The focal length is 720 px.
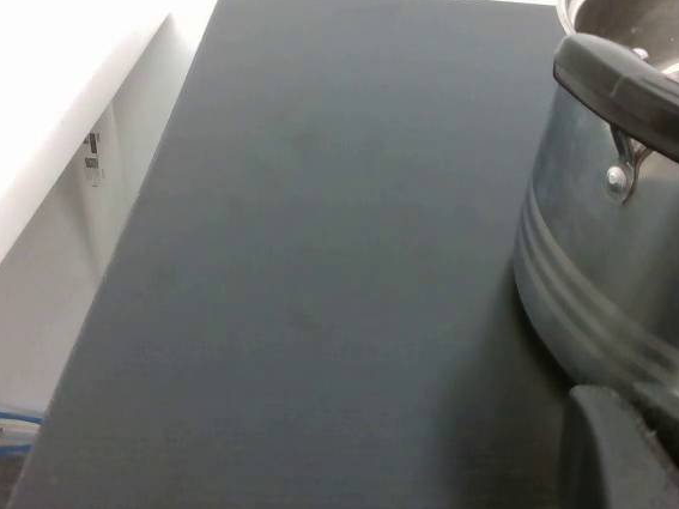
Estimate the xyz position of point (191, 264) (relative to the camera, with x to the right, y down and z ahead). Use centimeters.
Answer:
(-7.8, 0.5, 37.7)

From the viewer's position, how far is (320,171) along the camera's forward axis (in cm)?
45.0

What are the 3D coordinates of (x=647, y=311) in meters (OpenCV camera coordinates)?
(0.120, 0.022, 0.284)

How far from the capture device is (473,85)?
54.9cm

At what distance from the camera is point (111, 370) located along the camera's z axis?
321 millimetres

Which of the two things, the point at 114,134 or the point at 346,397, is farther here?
the point at 114,134

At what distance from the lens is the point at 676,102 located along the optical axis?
0.722ft

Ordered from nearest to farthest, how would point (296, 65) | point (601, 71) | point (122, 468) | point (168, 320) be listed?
point (601, 71) → point (122, 468) → point (168, 320) → point (296, 65)

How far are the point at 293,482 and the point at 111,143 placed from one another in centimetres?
43.6

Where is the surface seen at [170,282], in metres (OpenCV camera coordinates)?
(-0.086, 0.014, 0.366)

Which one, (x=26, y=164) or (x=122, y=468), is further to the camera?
(x=26, y=164)

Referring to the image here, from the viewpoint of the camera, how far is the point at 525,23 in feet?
2.124

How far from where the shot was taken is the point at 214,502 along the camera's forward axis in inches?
10.76

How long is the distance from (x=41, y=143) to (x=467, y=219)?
27.0cm

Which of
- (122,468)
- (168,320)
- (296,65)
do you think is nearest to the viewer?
(122,468)

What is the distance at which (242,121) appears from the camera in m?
0.492

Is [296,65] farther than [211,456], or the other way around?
[296,65]

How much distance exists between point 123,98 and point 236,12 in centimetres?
13.2

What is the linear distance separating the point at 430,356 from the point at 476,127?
22.0 cm

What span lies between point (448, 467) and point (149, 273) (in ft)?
0.587

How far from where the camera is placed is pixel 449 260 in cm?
38.9

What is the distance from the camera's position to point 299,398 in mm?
313

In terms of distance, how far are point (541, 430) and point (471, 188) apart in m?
0.178
